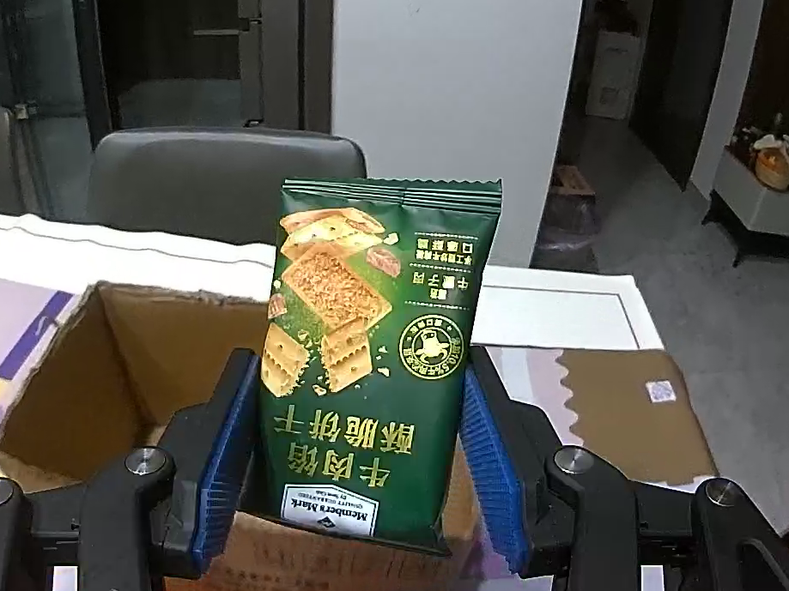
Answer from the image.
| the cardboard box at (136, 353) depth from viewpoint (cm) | 34.2 |
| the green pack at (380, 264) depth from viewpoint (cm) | 11.2 |
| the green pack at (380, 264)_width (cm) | 4.2 |
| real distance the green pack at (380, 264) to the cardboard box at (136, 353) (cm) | 29.2 |
